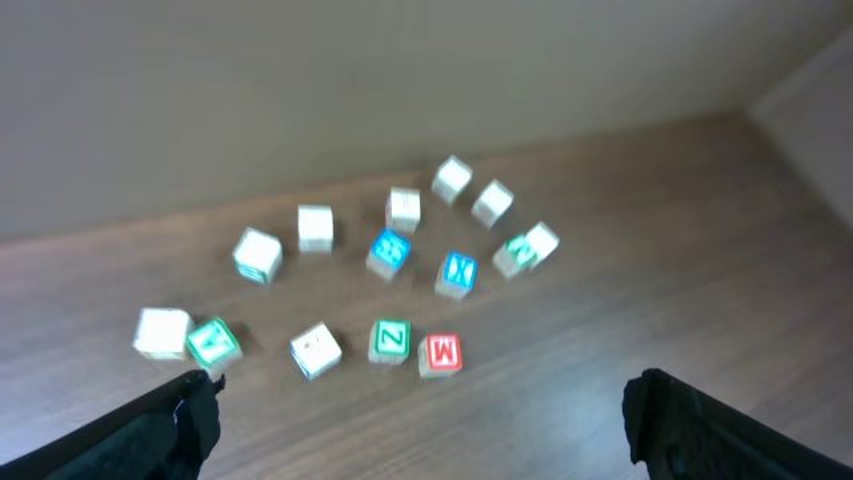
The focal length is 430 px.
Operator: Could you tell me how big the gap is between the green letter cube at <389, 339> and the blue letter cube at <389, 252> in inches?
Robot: 1.9 in
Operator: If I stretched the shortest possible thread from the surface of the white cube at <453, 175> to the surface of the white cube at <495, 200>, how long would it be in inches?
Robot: 0.7 in
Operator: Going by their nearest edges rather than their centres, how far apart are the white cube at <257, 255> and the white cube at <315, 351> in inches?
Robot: 2.4 in
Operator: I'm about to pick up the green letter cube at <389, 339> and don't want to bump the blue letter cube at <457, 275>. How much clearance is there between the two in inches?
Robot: 2.2 in
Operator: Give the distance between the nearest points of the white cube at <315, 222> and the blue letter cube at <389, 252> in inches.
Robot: 1.4 in
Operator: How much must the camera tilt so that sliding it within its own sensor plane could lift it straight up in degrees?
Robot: 57 deg
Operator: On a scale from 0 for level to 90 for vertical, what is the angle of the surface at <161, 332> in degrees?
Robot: 3 deg
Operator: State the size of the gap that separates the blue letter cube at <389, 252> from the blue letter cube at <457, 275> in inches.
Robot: 1.4 in
